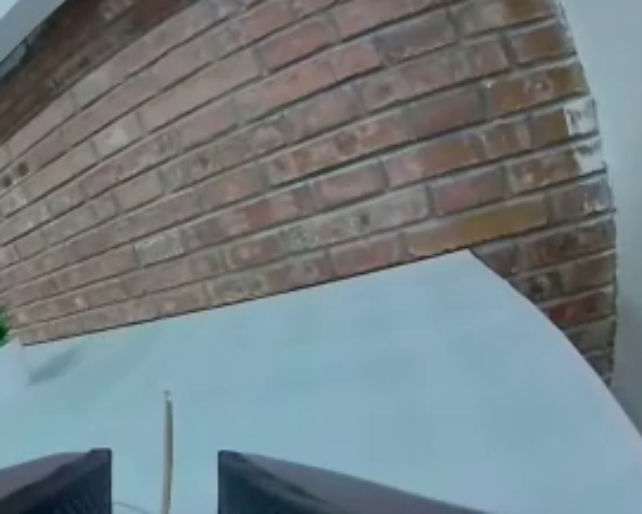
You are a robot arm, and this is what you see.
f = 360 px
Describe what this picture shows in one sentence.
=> A gripper with two dark fingers is over a pale, smooth surface with a thin tan stick-like object between the fingers, and a reddish brick wall stands behind.
Let me know the depth of pixel [396, 190]. Give it in cm.
=> Approx. 58.0 centimeters.
Need depth of the point located at [434, 380] from the camera. Give it in cm.
=> Approx. 33.5 centimeters.
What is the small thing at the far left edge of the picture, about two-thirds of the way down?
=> Something green, possibly part of a plant
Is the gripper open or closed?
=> The gripper is open, with a clear gap between its two fingers.
